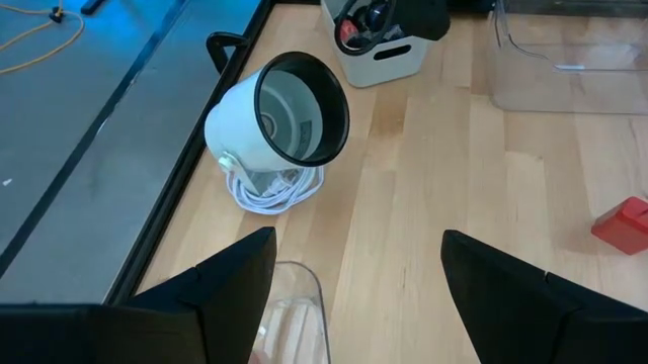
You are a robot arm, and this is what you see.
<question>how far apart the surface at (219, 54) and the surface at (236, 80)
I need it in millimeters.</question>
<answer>81</answer>
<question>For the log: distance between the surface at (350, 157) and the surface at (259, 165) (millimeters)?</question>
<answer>163</answer>
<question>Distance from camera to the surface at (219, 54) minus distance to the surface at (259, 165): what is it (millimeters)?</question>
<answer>255</answer>
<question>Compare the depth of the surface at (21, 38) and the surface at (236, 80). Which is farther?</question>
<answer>surface at (21, 38)</answer>
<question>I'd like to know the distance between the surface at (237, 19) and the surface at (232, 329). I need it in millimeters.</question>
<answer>2376</answer>
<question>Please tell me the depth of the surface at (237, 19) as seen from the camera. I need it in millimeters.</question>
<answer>2102</answer>
